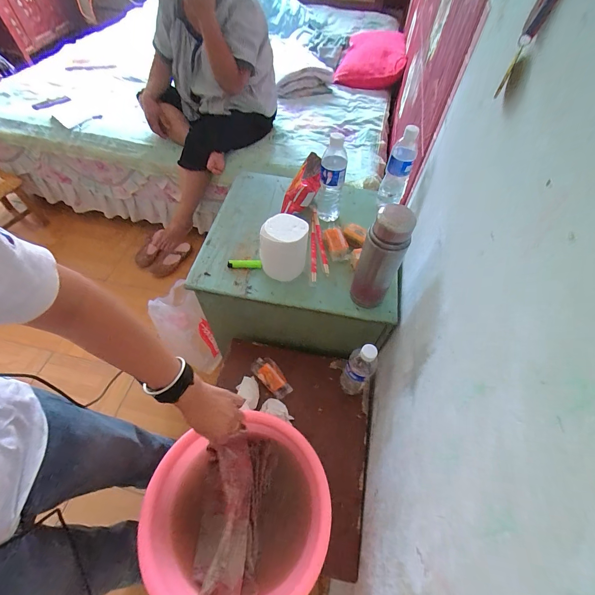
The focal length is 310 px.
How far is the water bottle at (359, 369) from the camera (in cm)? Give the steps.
Edges: (373, 344), (345, 393)
True span ≈ 13.0 cm
Apparent span = √((373 − 345)² + (393 − 344)²) = 56 px
Distance = focal length × true span / apparent span = 310 × 13.0 / 56 = 72.0 cm
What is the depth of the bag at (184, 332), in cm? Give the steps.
Edges: (170, 288), (210, 373)
True span ≈ 35.4 cm
Apparent span = √((210 − 170)² + (373 − 288)²) = 94 px
Distance = focal length × true span / apparent span = 310 × 35.4 / 94 = 116.7 cm
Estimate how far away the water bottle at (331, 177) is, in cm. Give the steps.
Edges: (338, 132), (324, 221)
True span ≈ 22.7 cm
Apparent span = √((338 − 324)² + (221 − 132)²) = 90 px
Distance = focal length × true span / apparent span = 310 × 22.7 / 90 = 78.2 cm
